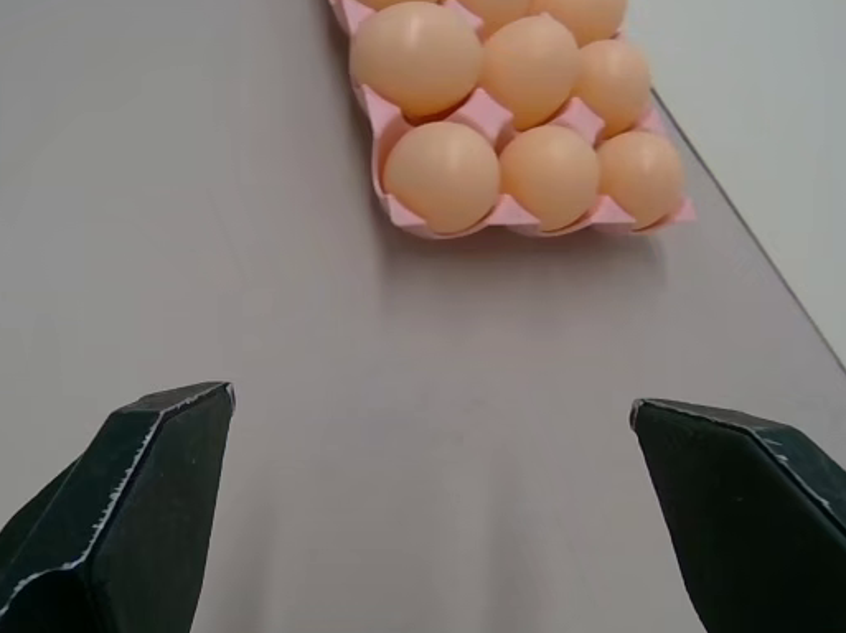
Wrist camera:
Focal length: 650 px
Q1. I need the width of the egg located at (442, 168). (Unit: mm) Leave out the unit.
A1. 40

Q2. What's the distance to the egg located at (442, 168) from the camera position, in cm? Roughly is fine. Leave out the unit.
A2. 22

